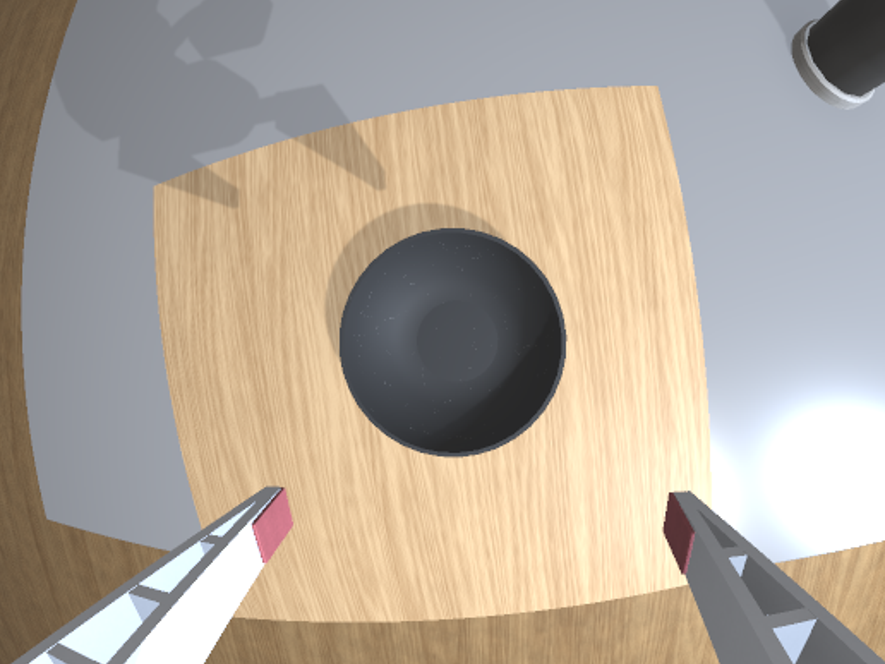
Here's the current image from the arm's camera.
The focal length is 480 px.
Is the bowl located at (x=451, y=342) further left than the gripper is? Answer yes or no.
Yes

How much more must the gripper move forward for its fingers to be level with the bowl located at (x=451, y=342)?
0.240 metres

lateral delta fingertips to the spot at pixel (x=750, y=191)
0.197 metres to the right

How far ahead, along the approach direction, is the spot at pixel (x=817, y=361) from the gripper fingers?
0.247 metres

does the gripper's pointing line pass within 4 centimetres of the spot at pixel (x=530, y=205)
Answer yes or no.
No

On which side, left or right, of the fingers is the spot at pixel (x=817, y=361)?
Right

